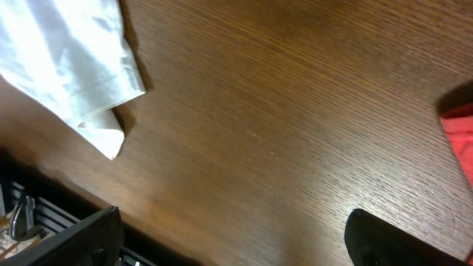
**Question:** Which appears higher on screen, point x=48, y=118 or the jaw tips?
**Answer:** In the shot, point x=48, y=118 appears higher than the jaw tips.

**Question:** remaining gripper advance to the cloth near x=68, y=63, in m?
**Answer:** It's 0.15 metres.

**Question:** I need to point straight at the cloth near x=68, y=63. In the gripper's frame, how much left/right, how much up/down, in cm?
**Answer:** The gripper should go 15 centimetres left and 4 centimetres up.

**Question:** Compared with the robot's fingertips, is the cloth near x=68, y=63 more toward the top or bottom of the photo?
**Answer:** The cloth near x=68, y=63 is closer to the top edge than the robot's fingertips.

